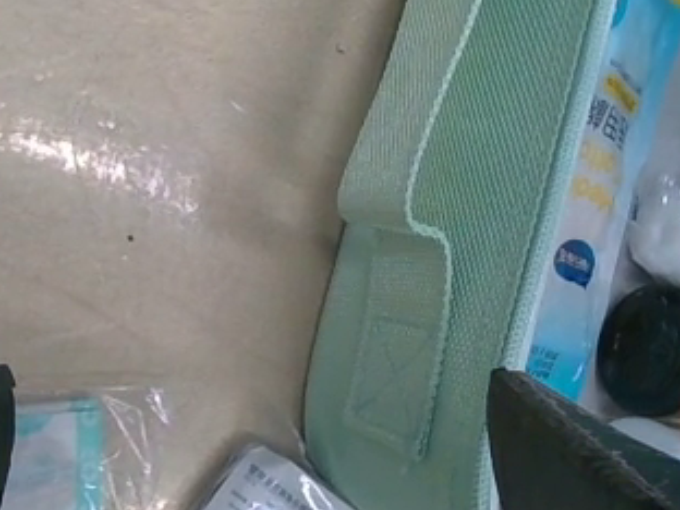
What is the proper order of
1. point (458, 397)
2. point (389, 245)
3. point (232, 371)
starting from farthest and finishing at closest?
point (232, 371) → point (389, 245) → point (458, 397)

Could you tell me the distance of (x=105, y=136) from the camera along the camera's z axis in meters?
0.217

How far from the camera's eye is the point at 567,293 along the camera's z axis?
0.284 m

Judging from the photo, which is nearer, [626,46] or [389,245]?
[389,245]

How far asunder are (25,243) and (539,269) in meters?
0.123

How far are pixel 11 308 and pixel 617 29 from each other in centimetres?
20.2

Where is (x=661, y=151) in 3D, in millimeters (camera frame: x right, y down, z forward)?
(117, -38, 315)

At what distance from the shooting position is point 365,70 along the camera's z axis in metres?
0.257

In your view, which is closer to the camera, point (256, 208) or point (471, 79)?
point (471, 79)

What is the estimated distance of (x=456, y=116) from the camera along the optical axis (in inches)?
8.30

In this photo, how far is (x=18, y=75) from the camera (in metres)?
0.205

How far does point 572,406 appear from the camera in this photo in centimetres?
12.4

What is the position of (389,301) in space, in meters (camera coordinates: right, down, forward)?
(0.012, 0.012, 0.217)

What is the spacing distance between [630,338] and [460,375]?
0.397 feet

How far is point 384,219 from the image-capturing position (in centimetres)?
20.2

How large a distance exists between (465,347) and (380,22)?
0.113 m

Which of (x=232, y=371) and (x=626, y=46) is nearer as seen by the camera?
(x=232, y=371)

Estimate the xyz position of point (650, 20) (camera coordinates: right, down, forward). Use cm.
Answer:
(10.4, -7.9, 29.0)

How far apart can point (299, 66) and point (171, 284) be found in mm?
73

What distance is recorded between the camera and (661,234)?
29.1 centimetres

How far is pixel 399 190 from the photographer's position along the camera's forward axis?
0.638 feet

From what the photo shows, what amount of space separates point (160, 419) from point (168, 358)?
0.017 meters

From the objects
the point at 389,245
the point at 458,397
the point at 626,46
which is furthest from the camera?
the point at 626,46
